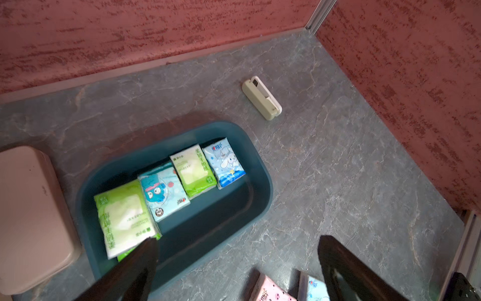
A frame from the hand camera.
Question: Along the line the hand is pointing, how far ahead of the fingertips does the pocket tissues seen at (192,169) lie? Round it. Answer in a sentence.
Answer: For the fingertips to be even with the pocket tissues seen at (192,169), the arm must advance 0.17 m.

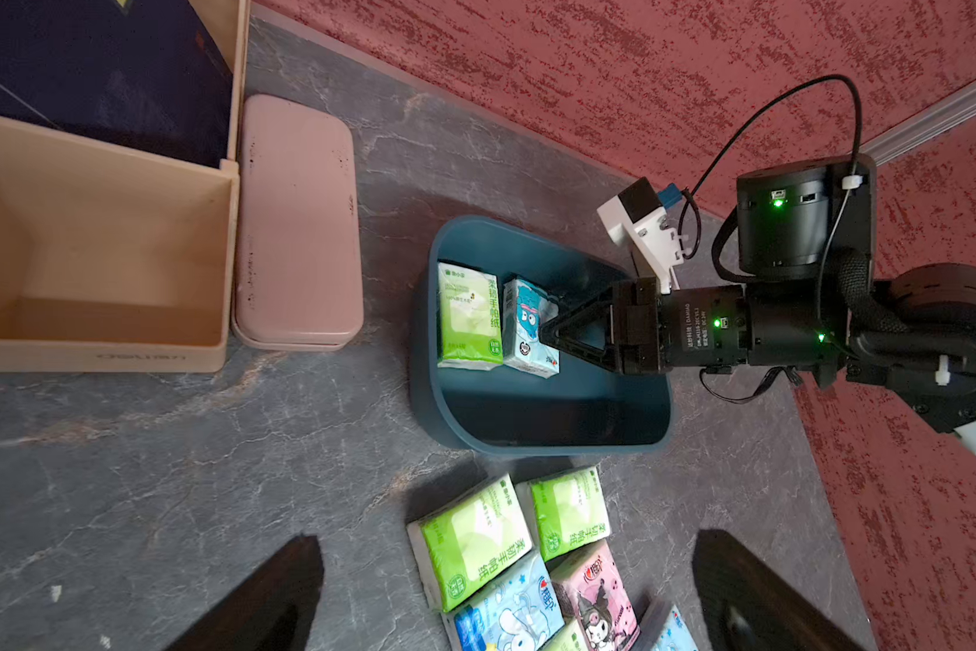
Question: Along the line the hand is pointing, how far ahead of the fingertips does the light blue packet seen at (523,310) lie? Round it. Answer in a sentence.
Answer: For the fingertips to be even with the light blue packet seen at (523,310), the arm must advance 0.24 m.

